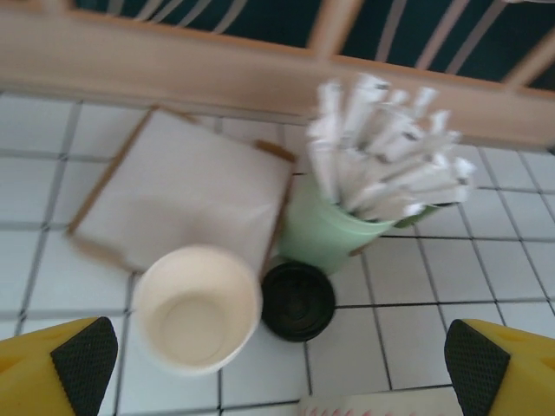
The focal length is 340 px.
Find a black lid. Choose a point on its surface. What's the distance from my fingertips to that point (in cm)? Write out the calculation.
Where the fingertips would meet: at (281, 334), depth ≈ 9.4 cm
Black lid: at (297, 290), depth ≈ 40.6 cm
Forward = object depth - fingertip depth = 40.6 - 9.4 = 31.2 cm
Right of the fingertips ≈ 2.5 cm
Down from the fingertips ≈ 6.2 cm
Straight-line distance = √(forward² + right² + down²) = √(31.2² + 2.5² + 6.2²) = 31.9 cm
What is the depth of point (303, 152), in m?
0.544
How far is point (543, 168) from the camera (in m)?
0.677
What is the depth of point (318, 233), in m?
0.352
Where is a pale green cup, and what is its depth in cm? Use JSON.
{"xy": [321, 234], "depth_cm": 35.0}
